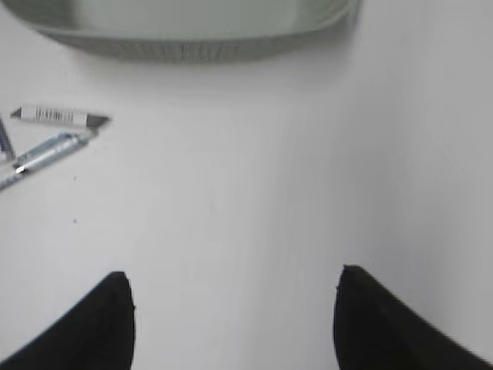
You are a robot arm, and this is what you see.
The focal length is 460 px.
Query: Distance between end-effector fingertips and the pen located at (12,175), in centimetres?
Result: About 27.7 centimetres.
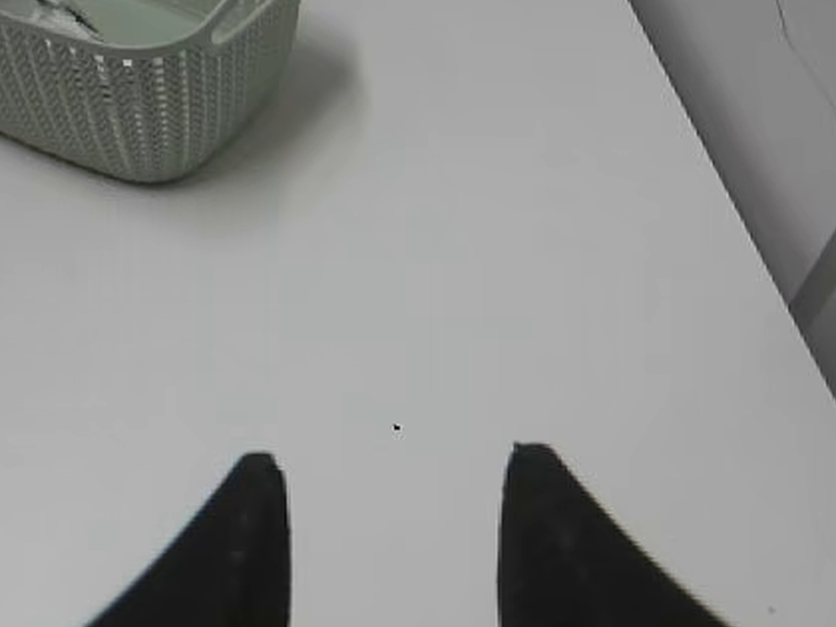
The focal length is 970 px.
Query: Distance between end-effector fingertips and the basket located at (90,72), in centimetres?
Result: About 33.4 centimetres.
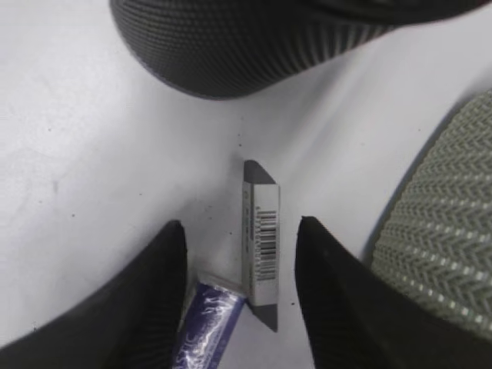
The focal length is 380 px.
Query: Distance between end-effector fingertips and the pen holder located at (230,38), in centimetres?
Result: About 7.0 centimetres.
